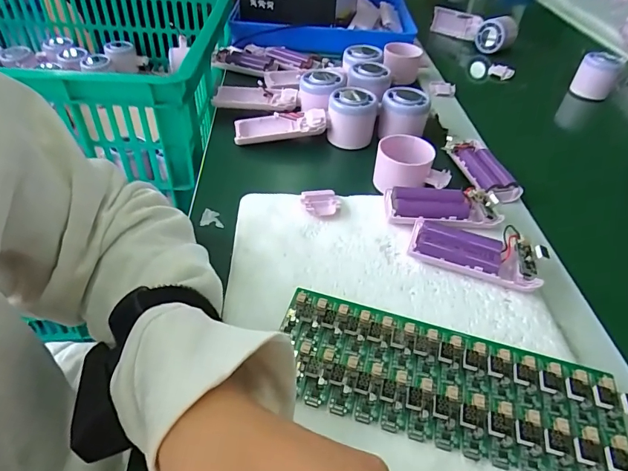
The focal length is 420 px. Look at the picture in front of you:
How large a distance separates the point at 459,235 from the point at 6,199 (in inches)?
12.27

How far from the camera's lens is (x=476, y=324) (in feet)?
1.00

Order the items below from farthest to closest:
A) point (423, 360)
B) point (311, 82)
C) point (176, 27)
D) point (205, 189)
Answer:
point (176, 27) → point (205, 189) → point (311, 82) → point (423, 360)

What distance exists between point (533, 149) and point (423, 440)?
64.8 cm

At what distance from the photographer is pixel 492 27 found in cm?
74.0

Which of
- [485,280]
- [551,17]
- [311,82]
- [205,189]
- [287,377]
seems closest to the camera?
[287,377]

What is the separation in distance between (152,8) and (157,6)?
0.01 m

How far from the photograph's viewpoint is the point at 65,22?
788 millimetres

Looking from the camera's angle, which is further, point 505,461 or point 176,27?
point 176,27

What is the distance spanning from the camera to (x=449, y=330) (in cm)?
29.7

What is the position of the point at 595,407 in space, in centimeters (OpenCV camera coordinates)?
(17.3, 10.6, 25.6)

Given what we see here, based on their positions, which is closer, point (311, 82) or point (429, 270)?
point (429, 270)

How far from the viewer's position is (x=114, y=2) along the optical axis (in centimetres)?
77.1

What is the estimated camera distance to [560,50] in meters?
1.11

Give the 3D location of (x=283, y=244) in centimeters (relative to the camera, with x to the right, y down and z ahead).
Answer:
(-2.7, 0.8, 36.4)

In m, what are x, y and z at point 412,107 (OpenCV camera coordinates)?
(0.111, -0.145, 0.472)

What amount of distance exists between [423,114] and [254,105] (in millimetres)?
206

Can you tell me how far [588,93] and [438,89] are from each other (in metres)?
0.25

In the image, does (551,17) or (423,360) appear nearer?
(423,360)

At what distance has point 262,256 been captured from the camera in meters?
0.35

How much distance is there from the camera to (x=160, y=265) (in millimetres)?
261

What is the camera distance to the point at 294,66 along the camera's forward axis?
0.62 metres

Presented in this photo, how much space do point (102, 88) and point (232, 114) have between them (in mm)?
148
